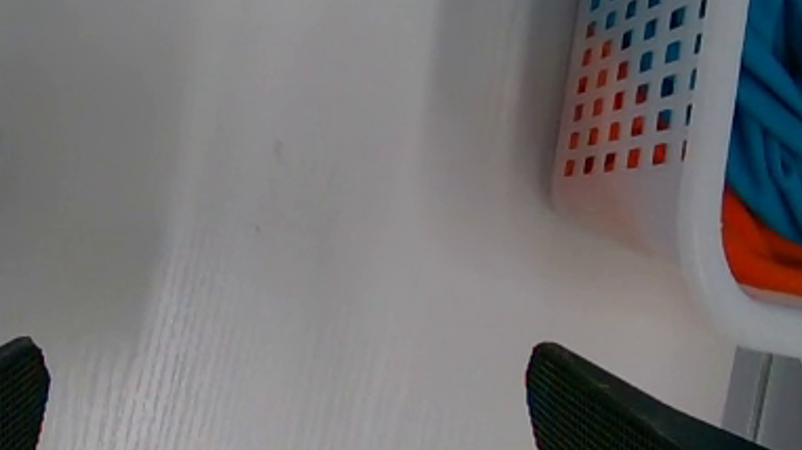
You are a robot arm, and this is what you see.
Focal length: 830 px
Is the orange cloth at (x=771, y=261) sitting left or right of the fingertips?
The answer is right.
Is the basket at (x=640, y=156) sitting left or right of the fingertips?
The answer is right.
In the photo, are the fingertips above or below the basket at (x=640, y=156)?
The fingertips appear below the basket at (x=640, y=156) in the photo.
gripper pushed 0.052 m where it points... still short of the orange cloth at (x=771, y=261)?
Yes
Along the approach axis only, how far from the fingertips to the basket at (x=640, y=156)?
4.2 in in the pointing direction.
